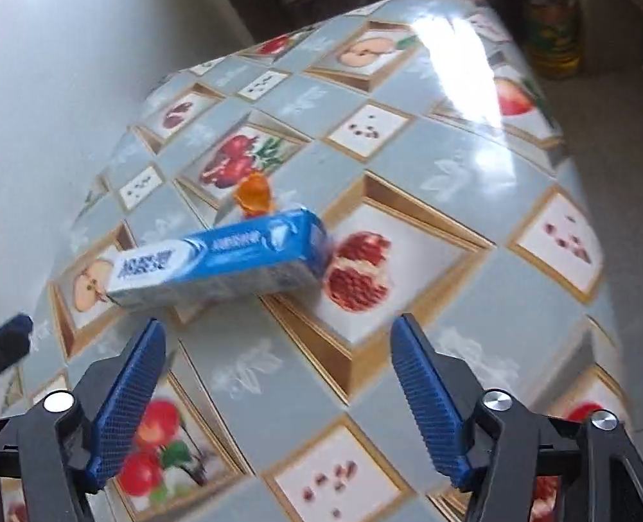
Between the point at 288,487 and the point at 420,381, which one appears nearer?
the point at 420,381

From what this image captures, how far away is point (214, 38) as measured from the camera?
0.95m

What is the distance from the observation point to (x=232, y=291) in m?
0.29

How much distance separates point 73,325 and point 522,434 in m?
0.43

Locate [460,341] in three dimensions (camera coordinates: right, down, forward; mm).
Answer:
(80, 47, 216)

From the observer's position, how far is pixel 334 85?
0.41 metres

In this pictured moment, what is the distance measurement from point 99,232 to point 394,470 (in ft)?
1.40

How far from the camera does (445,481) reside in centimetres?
17.9

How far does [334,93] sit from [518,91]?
0.19m

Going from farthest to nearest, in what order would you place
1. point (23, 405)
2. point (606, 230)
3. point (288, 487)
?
point (606, 230) > point (23, 405) > point (288, 487)

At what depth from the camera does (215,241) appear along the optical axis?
0.30 meters

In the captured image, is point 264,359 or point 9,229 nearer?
point 264,359

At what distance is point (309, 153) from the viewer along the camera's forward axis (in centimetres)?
36.1

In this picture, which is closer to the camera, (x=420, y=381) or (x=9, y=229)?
(x=420, y=381)

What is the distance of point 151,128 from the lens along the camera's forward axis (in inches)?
21.25

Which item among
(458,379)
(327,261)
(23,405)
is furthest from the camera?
(23,405)

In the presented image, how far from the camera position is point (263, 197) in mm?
334

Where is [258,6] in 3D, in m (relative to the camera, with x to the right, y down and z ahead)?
(-0.201, -0.878, 1.150)

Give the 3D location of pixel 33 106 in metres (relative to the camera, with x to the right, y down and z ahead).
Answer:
(-0.431, -0.226, 0.446)

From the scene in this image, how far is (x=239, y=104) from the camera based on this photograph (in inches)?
18.37

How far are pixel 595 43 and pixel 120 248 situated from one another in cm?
112.6

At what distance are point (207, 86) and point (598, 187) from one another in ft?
2.60

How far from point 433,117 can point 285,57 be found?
0.28 metres
